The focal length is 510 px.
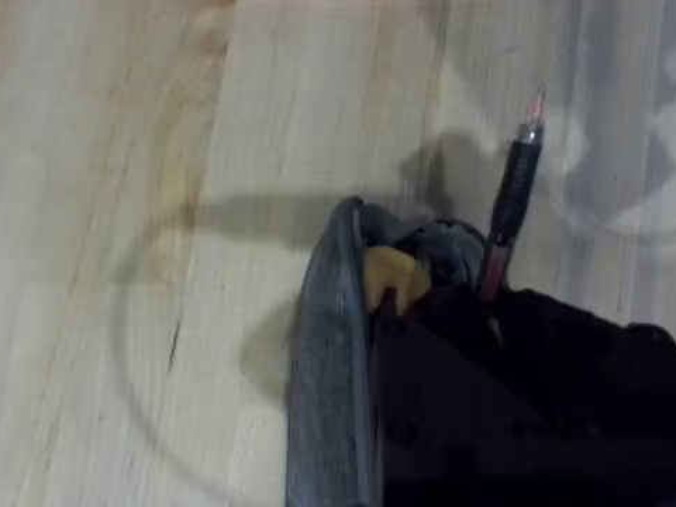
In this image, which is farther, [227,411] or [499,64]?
[499,64]

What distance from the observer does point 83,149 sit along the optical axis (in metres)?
0.32

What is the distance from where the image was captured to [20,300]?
0.31 meters

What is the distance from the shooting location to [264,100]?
0.33 meters

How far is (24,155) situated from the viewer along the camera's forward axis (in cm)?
32.1

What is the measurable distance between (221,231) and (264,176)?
0.04 m

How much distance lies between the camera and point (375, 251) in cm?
26.0

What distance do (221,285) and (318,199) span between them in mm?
80

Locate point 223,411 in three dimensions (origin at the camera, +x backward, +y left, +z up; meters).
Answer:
(-0.310, 0.068, -0.095)

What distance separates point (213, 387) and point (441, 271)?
0.508 feet

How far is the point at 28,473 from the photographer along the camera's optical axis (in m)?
0.30

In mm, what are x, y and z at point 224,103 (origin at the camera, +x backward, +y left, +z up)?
(-327, 71, 94)

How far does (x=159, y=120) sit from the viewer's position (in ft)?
1.07

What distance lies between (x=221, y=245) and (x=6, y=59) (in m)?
0.17

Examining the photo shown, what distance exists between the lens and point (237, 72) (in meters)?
0.33
